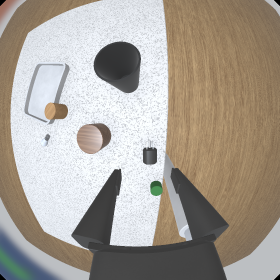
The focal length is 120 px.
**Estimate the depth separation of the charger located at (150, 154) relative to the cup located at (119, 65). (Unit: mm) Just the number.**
50

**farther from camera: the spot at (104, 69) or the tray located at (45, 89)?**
tray located at (45, 89)

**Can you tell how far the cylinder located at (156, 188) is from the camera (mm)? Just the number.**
254

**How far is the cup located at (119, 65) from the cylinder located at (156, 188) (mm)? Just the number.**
264

